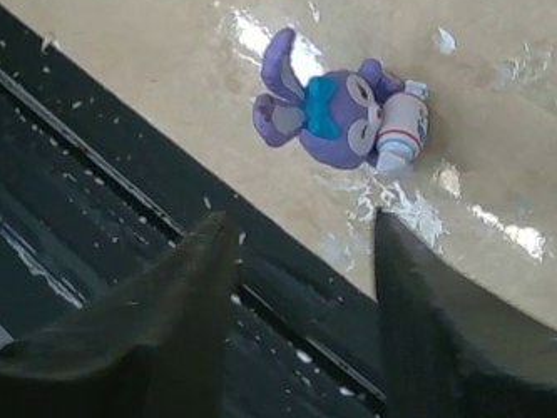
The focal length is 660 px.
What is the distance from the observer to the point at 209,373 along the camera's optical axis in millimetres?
110

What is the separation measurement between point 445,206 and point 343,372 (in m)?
0.09

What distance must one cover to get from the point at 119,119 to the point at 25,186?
0.226ft

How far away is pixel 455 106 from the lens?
0.843 feet

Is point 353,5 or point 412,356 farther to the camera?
point 353,5

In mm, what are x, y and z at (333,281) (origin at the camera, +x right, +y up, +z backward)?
(25, -32, -296)

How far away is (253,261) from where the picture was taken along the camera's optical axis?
0.31 metres

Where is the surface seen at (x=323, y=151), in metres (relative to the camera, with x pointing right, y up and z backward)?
(0.016, 0.020, -0.227)

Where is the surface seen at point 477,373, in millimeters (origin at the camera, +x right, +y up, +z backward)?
(18, -15, -62)

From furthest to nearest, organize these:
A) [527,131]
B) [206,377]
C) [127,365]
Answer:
[527,131] → [206,377] → [127,365]

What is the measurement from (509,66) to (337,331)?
137 mm

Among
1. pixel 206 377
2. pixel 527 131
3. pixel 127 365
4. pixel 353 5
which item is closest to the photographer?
pixel 127 365

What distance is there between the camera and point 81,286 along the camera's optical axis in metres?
0.35

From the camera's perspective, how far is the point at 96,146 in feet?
1.11

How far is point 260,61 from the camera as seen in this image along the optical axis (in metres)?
0.29

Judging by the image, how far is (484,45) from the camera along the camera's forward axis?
24.8 centimetres

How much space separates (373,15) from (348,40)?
0.58 inches

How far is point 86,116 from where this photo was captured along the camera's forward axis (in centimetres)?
33.9

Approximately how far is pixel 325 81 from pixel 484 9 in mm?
77

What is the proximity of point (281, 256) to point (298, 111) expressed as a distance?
103 millimetres

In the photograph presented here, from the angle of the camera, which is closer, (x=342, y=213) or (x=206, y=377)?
(x=206, y=377)

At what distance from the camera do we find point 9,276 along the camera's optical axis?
367 mm
